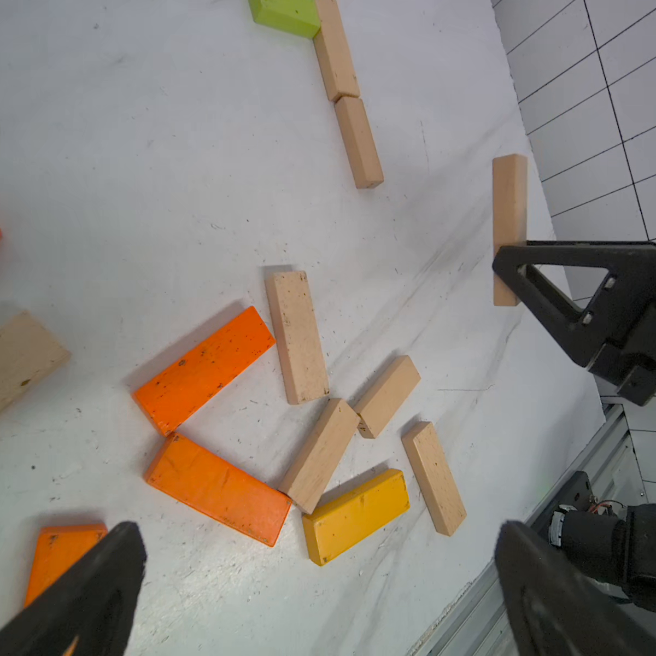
| the yellow block at pixel (342, 522) sideways distance from gripper (m; count left as positive) | -0.025 |
| lateral correction for the orange block at pixel (196, 476) (m; count left as positive) | 0.064 |
| end effector approach offset of the orange block at pixel (196, 476) (m) | 0.091 |
| tool tip to the yellow block at pixel (342, 522) along axis (m) | 0.113 |
